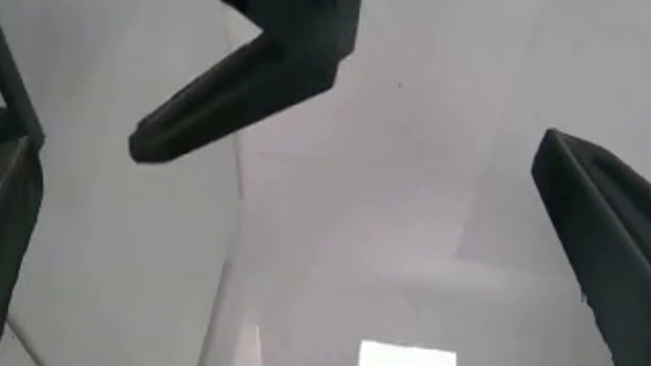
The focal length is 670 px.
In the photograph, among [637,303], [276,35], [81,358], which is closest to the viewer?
[637,303]

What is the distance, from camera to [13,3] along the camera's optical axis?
0.281 m

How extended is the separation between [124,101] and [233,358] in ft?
1.489

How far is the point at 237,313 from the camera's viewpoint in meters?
0.834

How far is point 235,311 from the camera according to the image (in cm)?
83.5

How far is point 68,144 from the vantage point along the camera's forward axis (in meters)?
0.357

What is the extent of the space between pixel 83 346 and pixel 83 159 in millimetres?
123

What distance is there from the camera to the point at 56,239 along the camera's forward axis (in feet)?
1.163

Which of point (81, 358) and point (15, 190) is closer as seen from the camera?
point (15, 190)

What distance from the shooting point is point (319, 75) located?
0.221 metres

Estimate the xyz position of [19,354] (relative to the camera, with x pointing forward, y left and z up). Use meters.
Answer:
(0.328, 0.158, -0.089)

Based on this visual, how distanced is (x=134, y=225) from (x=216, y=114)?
292mm

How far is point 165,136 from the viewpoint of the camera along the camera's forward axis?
0.218 meters

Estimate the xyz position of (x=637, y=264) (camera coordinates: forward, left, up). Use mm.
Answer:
(99, -43, -11)

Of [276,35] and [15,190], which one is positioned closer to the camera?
[15,190]

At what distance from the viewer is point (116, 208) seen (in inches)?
17.41

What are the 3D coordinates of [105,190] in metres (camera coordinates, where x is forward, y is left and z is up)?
(0.421, 0.142, -0.005)

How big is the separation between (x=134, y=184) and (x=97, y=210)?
0.223 ft

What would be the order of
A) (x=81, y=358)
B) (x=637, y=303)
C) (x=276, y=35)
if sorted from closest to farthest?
(x=637, y=303) → (x=276, y=35) → (x=81, y=358)

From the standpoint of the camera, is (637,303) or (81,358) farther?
(81,358)

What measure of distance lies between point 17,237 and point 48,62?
240 millimetres

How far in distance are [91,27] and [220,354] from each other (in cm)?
52.0

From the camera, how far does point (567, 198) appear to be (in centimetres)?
12.0
